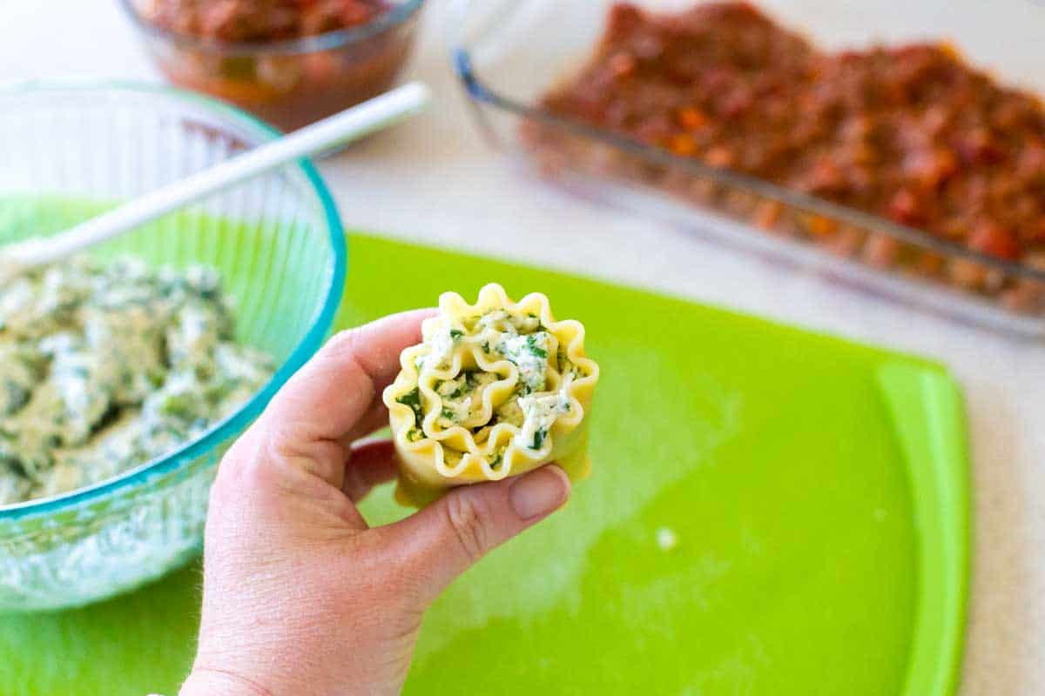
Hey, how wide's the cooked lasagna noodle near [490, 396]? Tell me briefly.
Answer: I'd put it at 6.0 cm.
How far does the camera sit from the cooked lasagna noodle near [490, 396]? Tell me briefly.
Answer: Approximately 42.5 cm.
